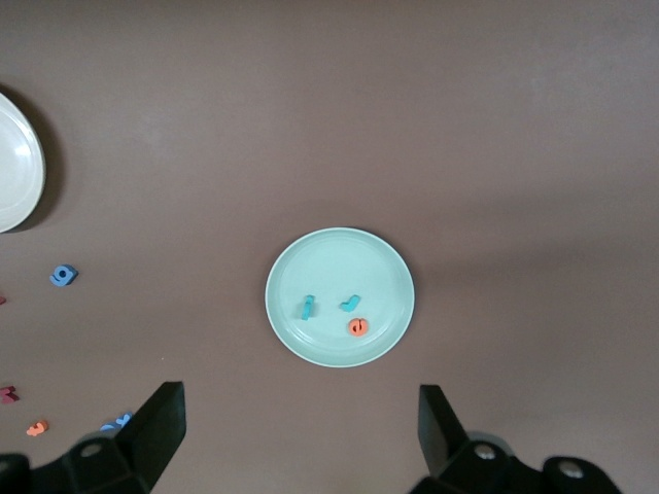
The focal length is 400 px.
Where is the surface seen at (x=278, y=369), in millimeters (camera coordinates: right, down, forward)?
(-79, 179, 587)

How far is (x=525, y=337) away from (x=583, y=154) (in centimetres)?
25.6

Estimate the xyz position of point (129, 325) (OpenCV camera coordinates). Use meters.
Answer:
(-0.296, 0.113, 0.578)

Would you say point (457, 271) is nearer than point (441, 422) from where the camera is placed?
No

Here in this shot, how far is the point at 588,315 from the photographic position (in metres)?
0.551

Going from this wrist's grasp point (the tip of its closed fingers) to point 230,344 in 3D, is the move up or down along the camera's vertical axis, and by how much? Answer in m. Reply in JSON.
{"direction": "down", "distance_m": 0.080}

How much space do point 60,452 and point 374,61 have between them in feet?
2.483

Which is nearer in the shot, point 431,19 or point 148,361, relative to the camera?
point 431,19

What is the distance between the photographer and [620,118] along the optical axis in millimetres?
490

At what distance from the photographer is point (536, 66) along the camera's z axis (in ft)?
1.573

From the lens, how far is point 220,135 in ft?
1.675

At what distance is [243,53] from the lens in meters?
0.487

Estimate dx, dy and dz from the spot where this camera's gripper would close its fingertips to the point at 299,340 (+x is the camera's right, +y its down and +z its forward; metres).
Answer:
(-0.036, 0.070, 0.400)

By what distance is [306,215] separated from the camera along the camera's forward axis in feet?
1.744

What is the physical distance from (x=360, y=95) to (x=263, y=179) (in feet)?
0.537

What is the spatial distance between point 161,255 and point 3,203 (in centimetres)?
21.6

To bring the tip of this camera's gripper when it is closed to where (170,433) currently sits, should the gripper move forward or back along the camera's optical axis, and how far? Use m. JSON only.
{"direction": "back", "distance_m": 0.028}

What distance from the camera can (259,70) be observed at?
0.491 m

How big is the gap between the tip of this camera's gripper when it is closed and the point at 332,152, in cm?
39.3

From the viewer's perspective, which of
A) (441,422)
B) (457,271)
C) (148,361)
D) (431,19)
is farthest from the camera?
(148,361)

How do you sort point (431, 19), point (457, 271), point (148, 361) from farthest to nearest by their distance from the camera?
point (148, 361) → point (457, 271) → point (431, 19)

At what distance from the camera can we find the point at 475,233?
53.0cm

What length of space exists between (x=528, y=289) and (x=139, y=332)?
558 mm

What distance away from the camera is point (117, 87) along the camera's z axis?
1.644ft

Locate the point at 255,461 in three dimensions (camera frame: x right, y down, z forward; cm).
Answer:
(-12.1, 33.8, 62.8)

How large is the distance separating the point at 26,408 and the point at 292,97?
0.625 meters

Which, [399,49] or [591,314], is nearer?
[399,49]
